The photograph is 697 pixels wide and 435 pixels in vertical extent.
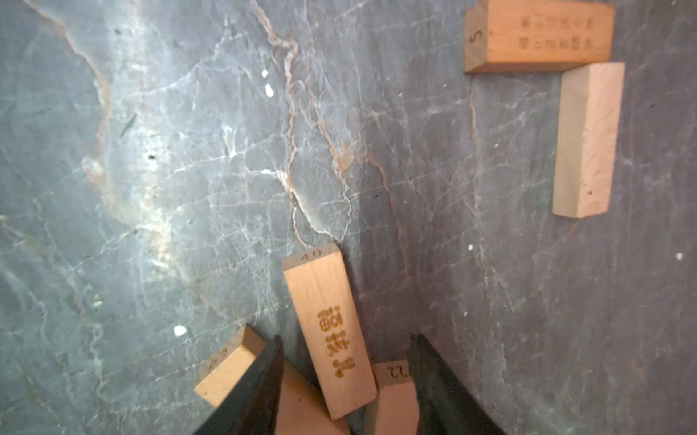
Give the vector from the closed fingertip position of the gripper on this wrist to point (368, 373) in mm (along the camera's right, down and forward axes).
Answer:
(10, 19, 19)

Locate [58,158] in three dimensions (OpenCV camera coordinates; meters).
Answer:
(-0.100, -0.018, 0.085)

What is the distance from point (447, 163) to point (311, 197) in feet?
0.24

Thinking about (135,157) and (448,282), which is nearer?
(135,157)

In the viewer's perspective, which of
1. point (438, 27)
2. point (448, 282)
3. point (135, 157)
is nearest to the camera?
point (135, 157)

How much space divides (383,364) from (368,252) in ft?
0.20

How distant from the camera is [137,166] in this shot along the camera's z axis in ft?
0.30

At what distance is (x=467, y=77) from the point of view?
0.12 meters

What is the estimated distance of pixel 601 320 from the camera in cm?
18.2

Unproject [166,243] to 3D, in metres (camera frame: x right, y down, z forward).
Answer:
(-0.071, 0.011, 0.098)

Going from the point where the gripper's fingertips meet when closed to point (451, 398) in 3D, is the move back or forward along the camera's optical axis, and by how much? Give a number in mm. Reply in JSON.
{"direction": "back", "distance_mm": 30}

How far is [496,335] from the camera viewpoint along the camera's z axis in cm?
15.6

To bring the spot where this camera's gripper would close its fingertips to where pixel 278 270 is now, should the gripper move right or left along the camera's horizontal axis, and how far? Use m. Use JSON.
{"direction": "left", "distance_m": 0.031}

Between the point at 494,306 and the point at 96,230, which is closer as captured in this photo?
the point at 96,230

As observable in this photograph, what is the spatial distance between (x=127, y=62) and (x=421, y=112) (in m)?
0.12

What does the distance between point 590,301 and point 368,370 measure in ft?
0.58

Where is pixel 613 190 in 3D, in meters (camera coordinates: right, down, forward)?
(0.179, -0.014, 0.163)

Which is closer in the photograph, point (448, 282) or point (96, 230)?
point (96, 230)

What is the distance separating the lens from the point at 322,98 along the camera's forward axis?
0.346ft

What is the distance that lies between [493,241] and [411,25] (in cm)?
11.5

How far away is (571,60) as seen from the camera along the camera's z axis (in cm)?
11.9

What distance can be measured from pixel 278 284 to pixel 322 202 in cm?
4.1

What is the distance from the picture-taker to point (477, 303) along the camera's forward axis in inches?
5.79

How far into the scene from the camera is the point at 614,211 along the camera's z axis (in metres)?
0.17

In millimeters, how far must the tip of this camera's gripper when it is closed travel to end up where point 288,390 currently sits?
34

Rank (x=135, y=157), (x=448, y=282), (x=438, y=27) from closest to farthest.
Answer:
1. (x=135, y=157)
2. (x=438, y=27)
3. (x=448, y=282)

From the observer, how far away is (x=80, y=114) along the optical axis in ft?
0.28
